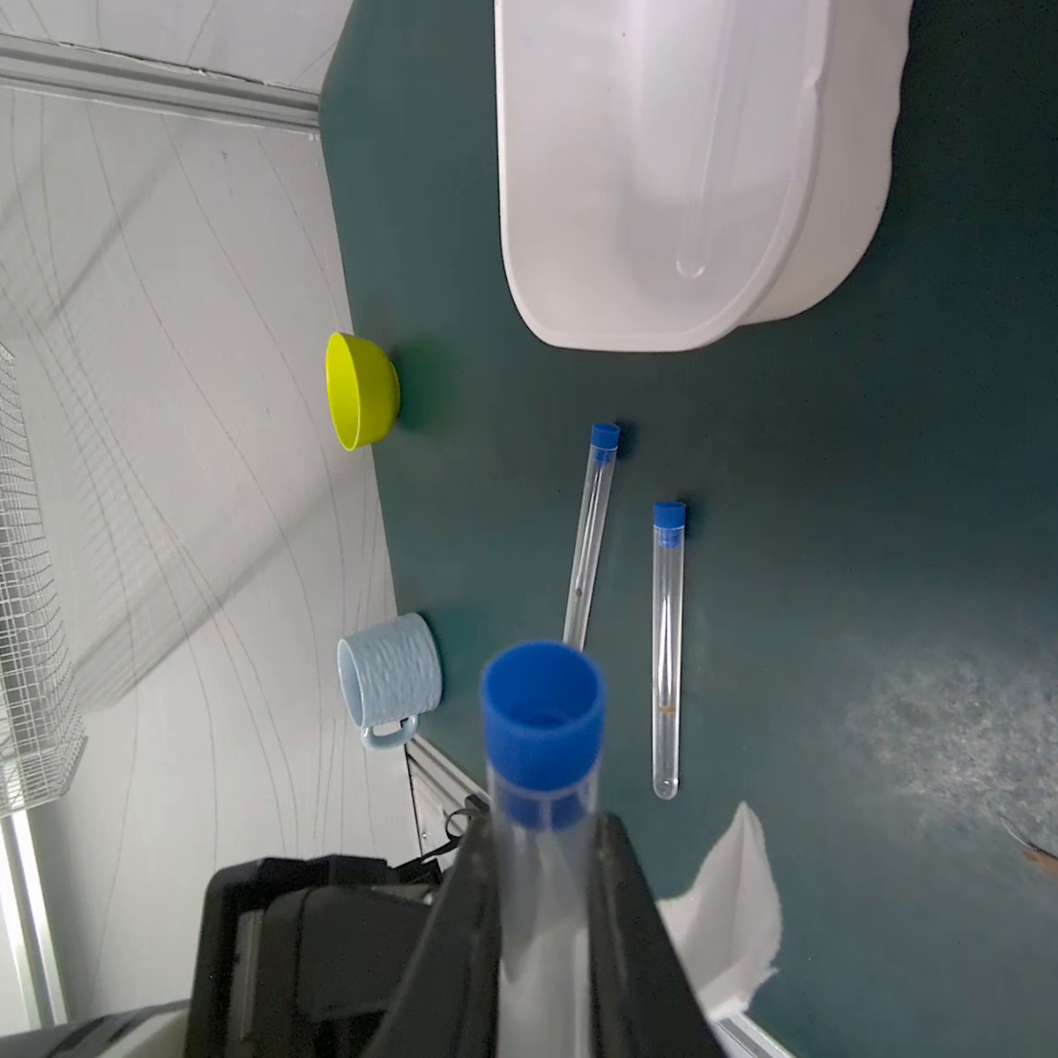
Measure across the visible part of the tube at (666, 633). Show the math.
Real size ≈ 16.3 cm
Edge pixels: (664, 799), (669, 503)
Apparent size = √((669 - 664)² + (799 - 503)²) = 296 px
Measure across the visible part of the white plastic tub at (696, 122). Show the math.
Real size ≈ 15.6 cm
Edge pixels: (500, 175), (889, 175)
Apparent size = 889 - 500 = 389 px
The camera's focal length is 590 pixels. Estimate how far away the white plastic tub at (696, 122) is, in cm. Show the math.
Depth = focal length × real size / apparent size = 590 × 15.6 / 389 = 23.7 cm
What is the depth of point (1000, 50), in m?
0.171
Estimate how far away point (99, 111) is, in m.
0.615
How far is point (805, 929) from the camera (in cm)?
27.3
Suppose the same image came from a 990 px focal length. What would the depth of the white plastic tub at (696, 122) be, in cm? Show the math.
Depth = focal length × real size / apparent size = 990 × 15.6 / 389 = 39.7 cm
